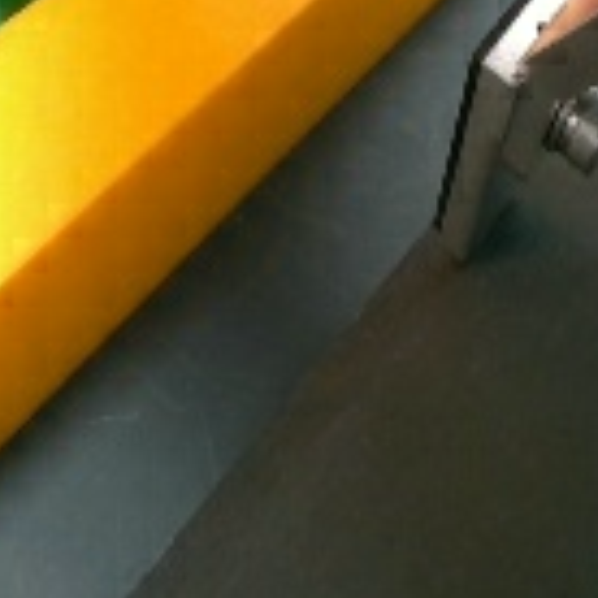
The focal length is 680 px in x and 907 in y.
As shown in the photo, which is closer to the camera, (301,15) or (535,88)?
(535,88)

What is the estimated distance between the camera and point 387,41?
0.174 metres

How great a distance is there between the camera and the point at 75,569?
129 mm

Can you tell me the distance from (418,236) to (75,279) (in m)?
0.079

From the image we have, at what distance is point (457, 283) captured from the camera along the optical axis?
134 mm

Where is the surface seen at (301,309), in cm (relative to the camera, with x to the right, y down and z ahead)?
(0.0, 0.2, 15.1)

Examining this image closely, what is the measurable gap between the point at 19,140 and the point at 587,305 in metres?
0.097

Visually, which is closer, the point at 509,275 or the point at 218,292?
the point at 509,275

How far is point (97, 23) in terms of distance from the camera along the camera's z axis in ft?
0.421

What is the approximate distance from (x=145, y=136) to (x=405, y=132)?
0.075m

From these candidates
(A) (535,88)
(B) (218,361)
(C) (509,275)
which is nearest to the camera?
(A) (535,88)

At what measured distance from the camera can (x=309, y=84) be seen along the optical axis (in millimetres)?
154

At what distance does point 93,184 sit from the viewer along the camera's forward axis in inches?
4.57

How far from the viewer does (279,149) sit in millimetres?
158

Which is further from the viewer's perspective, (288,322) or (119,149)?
(288,322)

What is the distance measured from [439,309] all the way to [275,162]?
5.1 cm

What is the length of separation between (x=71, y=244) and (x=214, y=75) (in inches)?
1.40

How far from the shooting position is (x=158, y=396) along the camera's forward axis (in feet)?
0.464

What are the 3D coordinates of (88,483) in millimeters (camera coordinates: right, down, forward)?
(-41, 27, 134)

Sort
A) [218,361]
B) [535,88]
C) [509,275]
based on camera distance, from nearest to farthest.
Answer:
1. [535,88]
2. [509,275]
3. [218,361]

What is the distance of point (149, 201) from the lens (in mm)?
127

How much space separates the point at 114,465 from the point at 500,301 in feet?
0.254

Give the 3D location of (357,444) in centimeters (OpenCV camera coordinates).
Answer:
(1.0, 1.8, 11.4)
